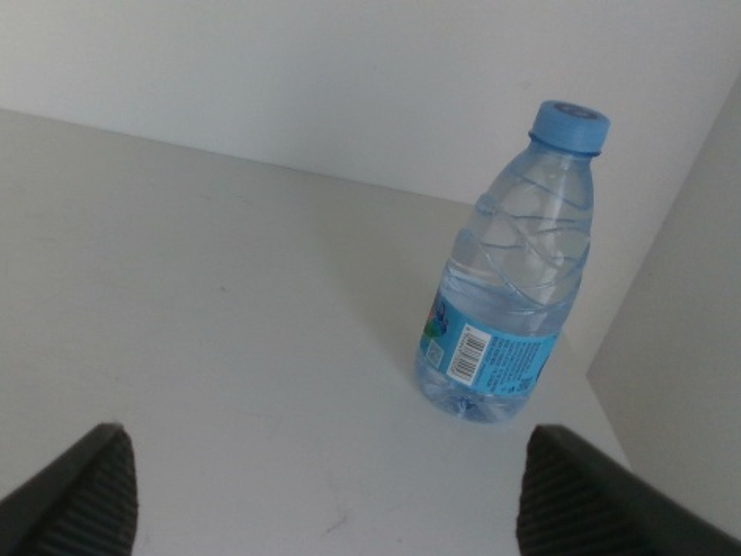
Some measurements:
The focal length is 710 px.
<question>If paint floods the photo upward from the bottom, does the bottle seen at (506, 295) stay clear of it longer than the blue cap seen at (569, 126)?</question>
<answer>no</answer>
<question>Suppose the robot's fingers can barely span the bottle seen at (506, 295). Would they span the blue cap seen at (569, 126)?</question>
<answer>yes</answer>
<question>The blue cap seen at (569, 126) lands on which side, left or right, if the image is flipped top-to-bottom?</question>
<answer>right</answer>
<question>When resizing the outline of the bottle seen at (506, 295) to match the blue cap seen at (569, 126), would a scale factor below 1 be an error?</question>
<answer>no</answer>
